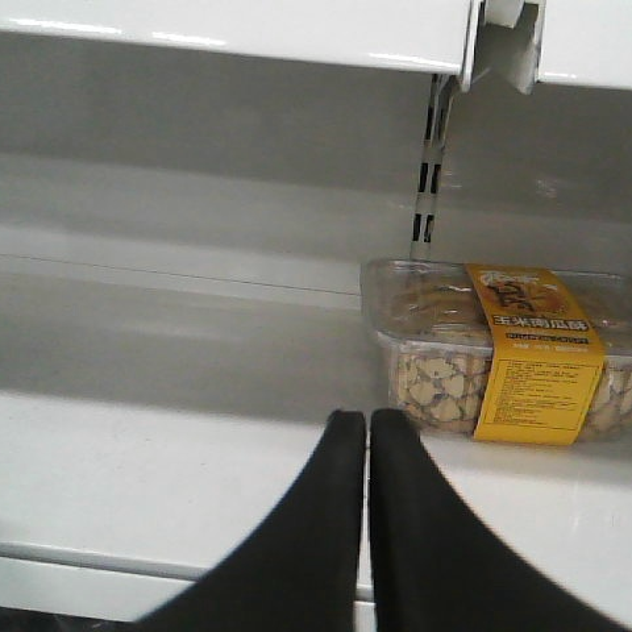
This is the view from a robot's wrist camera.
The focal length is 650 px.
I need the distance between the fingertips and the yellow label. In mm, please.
About 321 mm.
